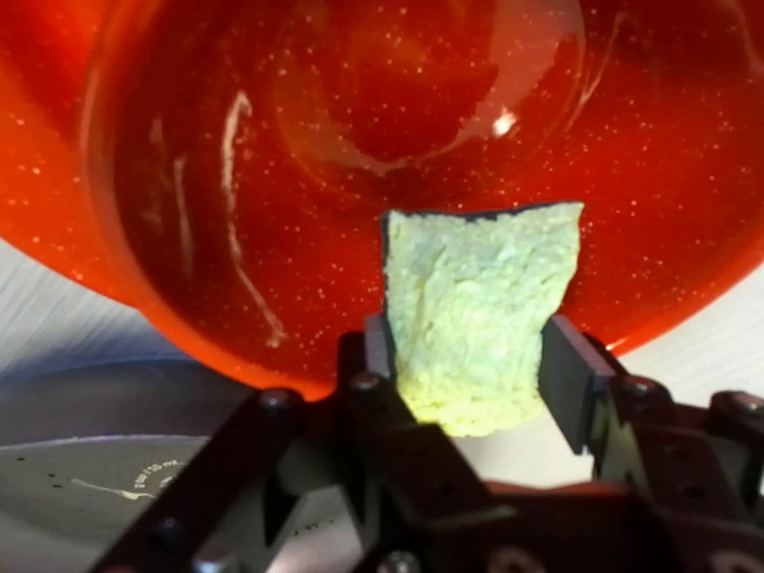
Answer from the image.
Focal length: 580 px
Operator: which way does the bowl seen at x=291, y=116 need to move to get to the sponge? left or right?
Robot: right
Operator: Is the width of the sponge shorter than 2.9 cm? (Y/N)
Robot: N
